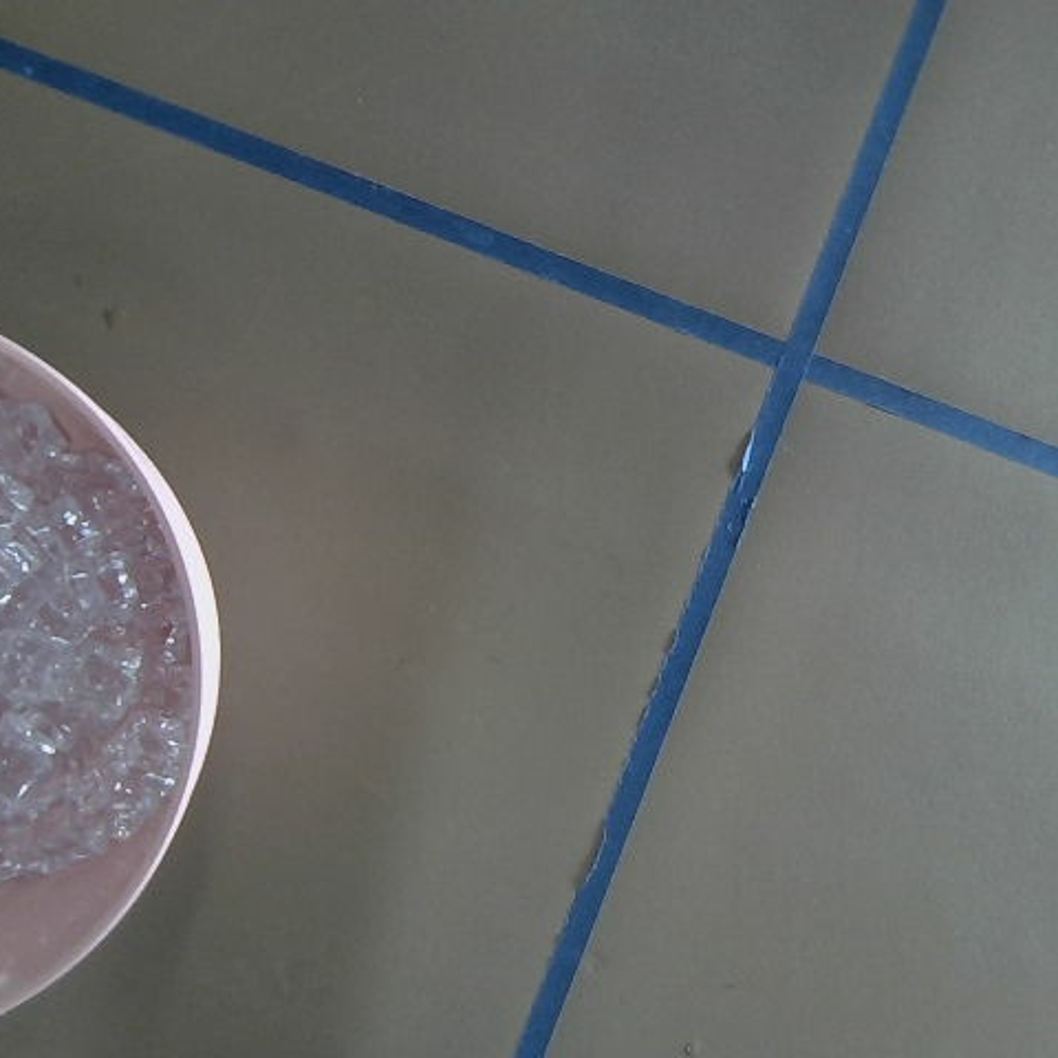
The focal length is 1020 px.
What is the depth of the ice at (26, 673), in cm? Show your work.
Real size ≈ 15.0 cm
Edges: (26, 404), (26, 873)
Size in pixels = 873 - 404 = 469 px
Distance from the camera = focal length × real size / size in pixels = 1020 × 15.0 / 469 = 32.6 cm
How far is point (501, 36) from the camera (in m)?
0.363
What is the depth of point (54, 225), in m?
0.360
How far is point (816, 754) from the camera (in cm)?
37.1
